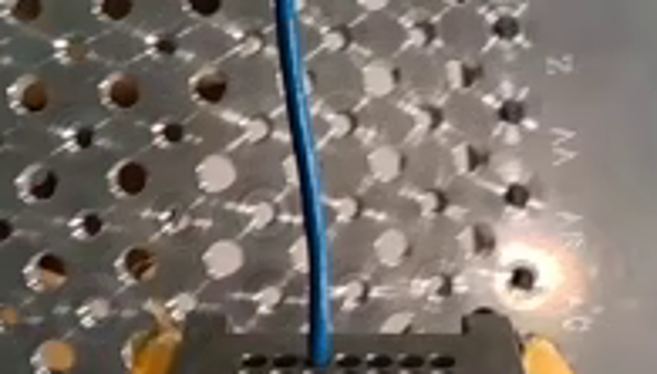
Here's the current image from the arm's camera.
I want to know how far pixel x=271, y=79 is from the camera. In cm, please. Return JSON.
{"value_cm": 23.6}
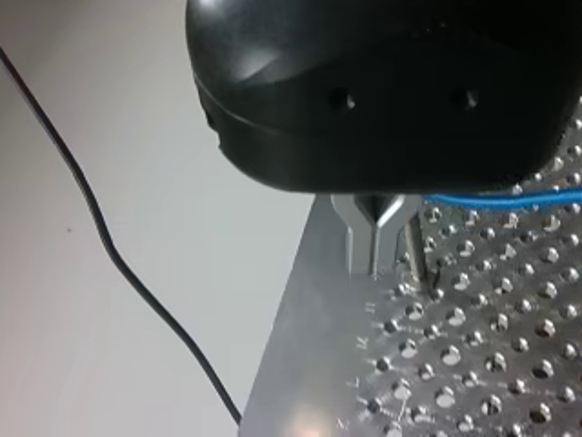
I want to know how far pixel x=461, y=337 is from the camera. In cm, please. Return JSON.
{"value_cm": 25.7}
